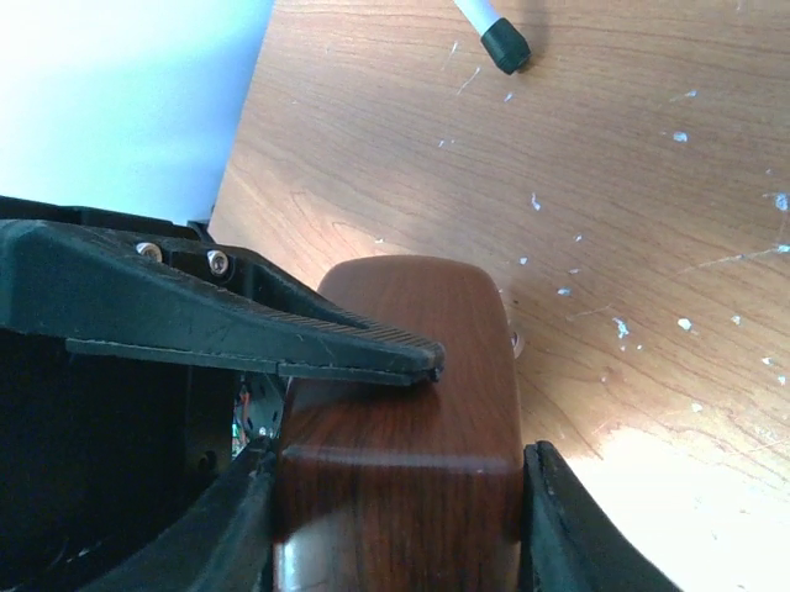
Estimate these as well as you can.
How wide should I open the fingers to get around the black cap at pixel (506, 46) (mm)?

Approximately 26 mm.

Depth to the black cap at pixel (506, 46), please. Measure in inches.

10 in or so.

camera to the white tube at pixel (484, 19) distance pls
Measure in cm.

Approximately 26 cm.

